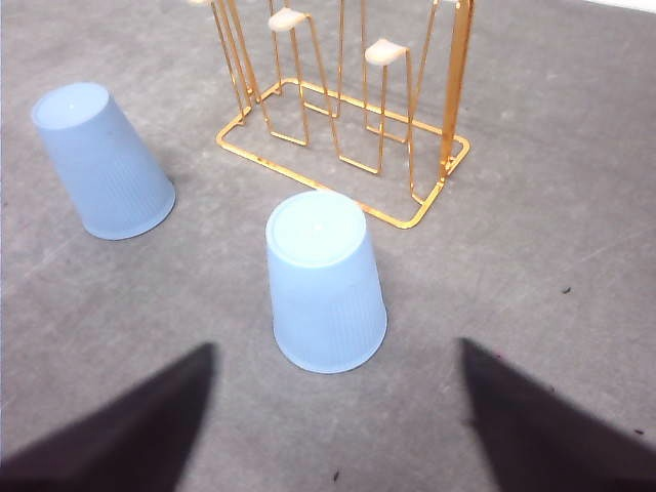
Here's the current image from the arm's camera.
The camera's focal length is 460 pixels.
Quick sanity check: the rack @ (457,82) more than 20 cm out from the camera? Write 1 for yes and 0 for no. 1
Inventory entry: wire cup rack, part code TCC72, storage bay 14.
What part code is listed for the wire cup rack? The part code listed is TCC72.
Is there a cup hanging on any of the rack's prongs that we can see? No, the prongs in view are empty.
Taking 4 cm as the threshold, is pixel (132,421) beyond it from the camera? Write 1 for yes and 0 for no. 1
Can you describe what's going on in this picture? Two light blue plastic cups sit upside down on a grey surface, in front of a gold-coloured wire rack with pale tips on its prongs. Two blurry dark shapes, likely the gripper's fingers, reach in from the bottom corners.
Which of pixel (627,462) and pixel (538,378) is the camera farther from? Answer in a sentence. In this photo, of pixel (627,462) and pixel (538,378), the more distant one is pixel (538,378).
